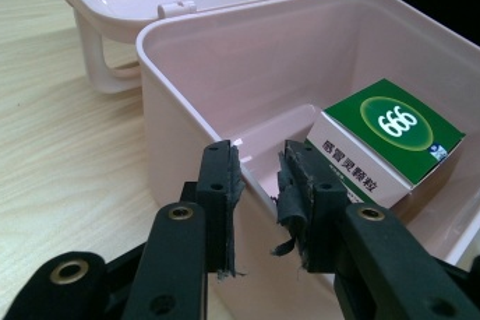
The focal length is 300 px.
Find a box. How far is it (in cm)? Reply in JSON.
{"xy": [384, 139], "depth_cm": 20.4}
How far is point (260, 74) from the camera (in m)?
0.23
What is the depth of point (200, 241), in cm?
6.1
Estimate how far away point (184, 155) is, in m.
0.14
